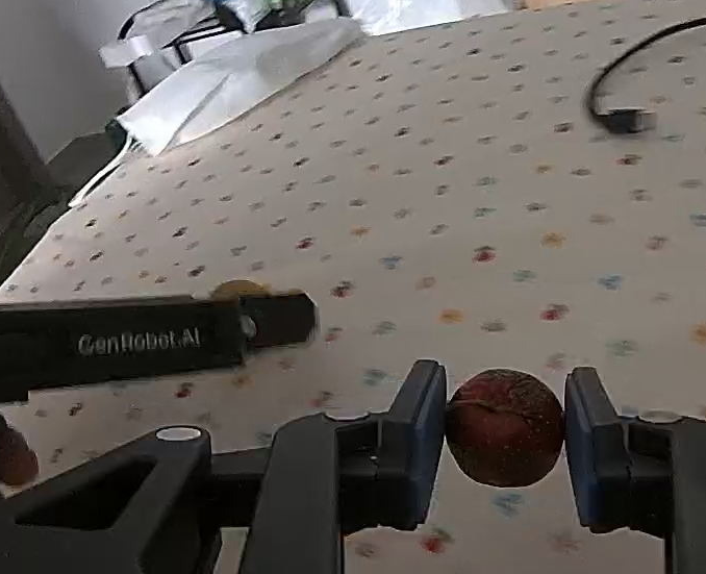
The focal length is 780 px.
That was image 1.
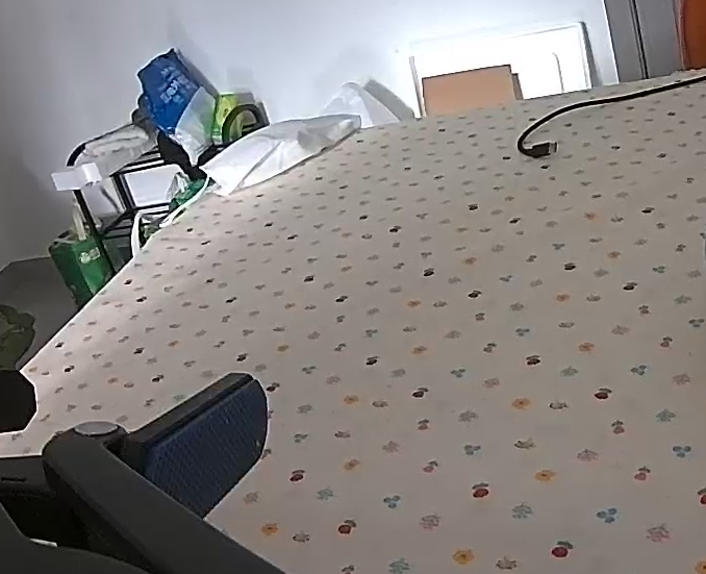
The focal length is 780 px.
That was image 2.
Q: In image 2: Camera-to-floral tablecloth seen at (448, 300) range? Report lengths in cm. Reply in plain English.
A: 45 cm or so.
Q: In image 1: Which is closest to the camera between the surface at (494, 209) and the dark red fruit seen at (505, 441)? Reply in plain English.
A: The dark red fruit seen at (505, 441) is nearer the lens.
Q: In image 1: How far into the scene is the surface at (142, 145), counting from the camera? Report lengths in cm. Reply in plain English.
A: The surface at (142, 145) sits about 52 cm away.
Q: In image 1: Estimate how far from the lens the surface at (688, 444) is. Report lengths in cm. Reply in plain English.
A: Looks like 9 cm.
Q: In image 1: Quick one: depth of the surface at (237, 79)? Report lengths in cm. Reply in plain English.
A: Depth: 48 cm.
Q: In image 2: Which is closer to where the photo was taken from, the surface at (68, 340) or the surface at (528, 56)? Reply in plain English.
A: The surface at (68, 340) is in front.
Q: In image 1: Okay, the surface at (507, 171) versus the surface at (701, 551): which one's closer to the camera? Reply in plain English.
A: The surface at (701, 551), I think.
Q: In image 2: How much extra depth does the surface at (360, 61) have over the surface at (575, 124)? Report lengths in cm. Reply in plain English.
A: It's 143 cm farther away.
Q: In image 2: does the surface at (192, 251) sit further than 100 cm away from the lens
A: No
